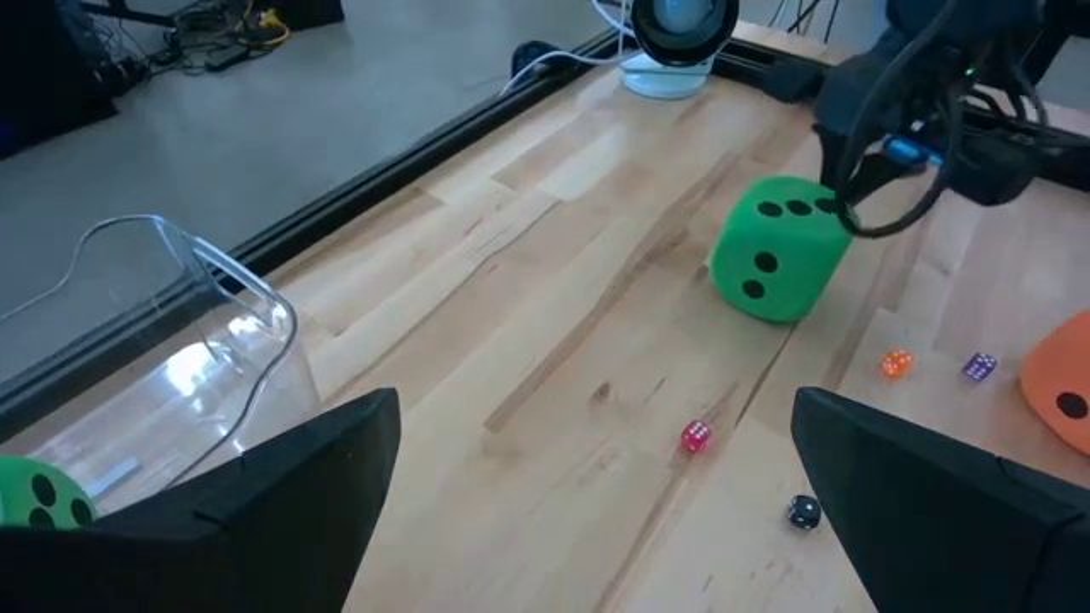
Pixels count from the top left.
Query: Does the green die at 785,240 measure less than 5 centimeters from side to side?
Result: no
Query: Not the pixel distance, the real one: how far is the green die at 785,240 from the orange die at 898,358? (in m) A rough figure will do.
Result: The distance is about 0.12 meters.
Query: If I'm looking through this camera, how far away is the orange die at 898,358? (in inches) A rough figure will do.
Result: Roughly 15 inches.
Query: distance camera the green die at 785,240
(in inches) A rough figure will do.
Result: It's about 14 inches away.
